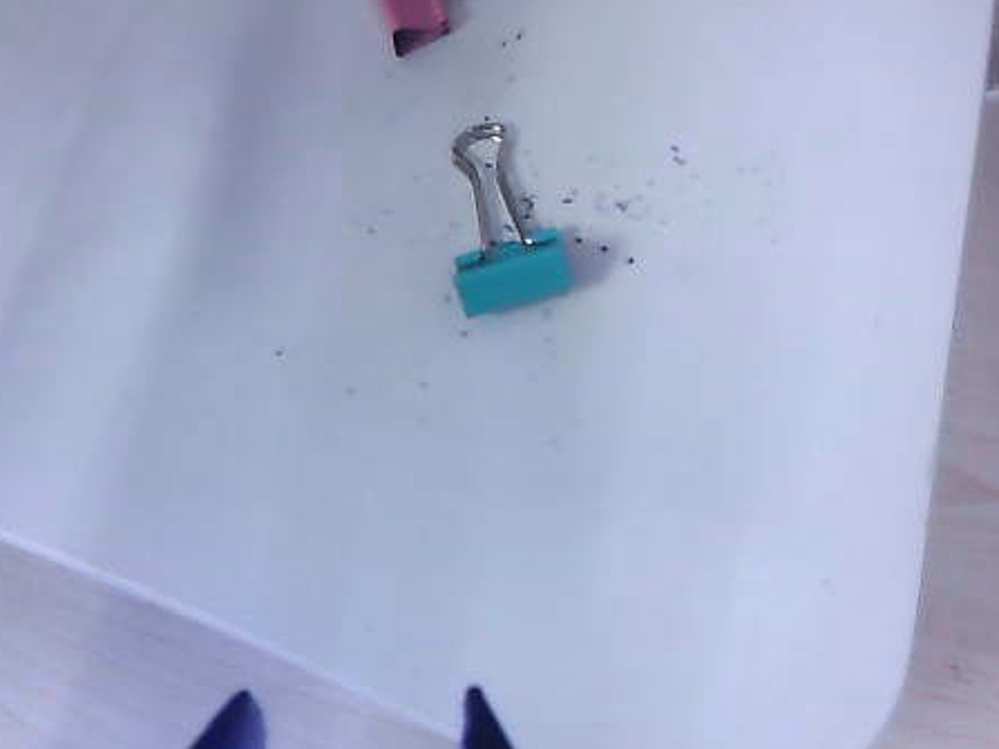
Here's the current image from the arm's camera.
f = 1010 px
Only counting the approach direction, the teal clip at <517, 271> is forward of the fingertip plane by 5.4 inches.
Taken left-right from the claw, the teal clip at <517, 271> is located 0.7 inches to the right.
